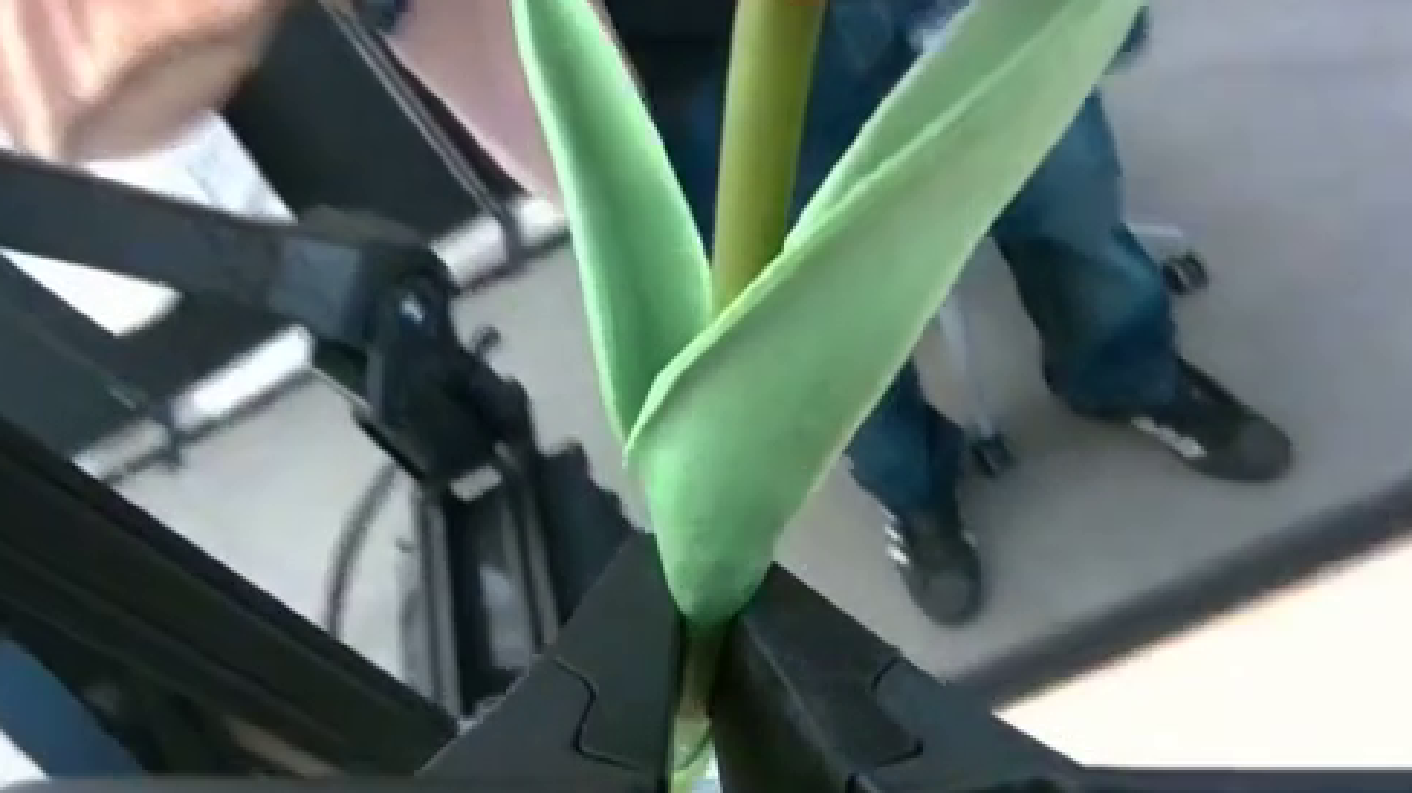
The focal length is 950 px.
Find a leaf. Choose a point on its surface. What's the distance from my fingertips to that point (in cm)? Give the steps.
Where the fingertips would meet: at (707, 592), depth ~ 10.9 cm
Leaf: at (626, 204), depth ~ 9.3 cm
Forward = object depth - fingertip depth = 9.3 - 10.9 = -1.6 cm
Right of the fingertips ~ -1.0 cm
Down from the fingertips ~ -4.1 cm
Straight-line distance = sqrt(forward**2 + right**2 + down**2) = sqrt((-1.6)**2 + (-1.0)**2 + (-4.1)**2) = 4.5 cm
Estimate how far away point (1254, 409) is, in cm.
127.9
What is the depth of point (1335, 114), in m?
1.517
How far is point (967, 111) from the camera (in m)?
0.078
